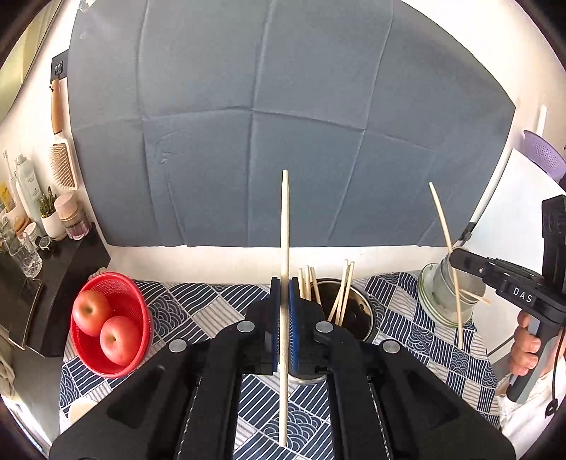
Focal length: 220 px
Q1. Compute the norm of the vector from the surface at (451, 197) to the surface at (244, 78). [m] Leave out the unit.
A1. 0.627

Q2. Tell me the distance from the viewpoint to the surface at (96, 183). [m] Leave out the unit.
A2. 0.334

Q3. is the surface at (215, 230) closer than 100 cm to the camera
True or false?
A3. True

